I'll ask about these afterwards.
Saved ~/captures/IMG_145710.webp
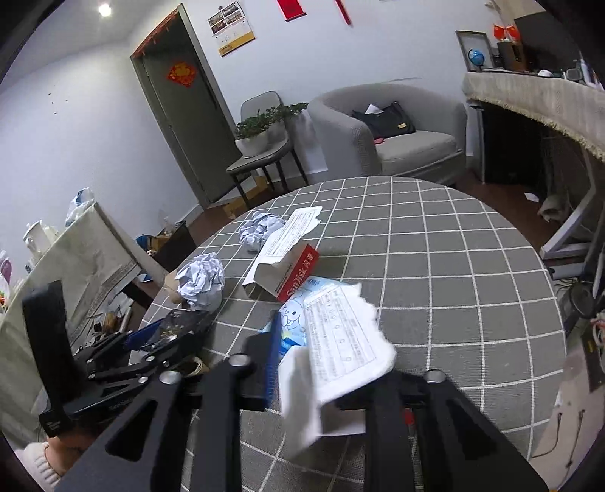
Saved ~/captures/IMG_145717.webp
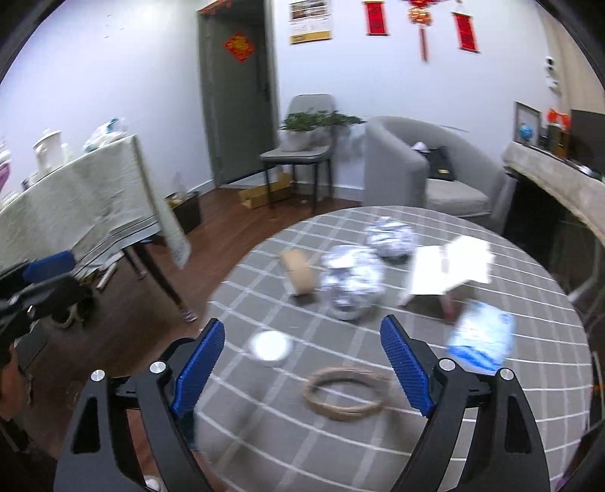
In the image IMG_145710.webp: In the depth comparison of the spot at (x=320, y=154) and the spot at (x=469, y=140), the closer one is the spot at (x=469, y=140).
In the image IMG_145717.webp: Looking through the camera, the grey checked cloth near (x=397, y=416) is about 122 mm away.
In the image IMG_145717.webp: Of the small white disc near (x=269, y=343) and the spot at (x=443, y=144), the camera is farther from the spot at (x=443, y=144).
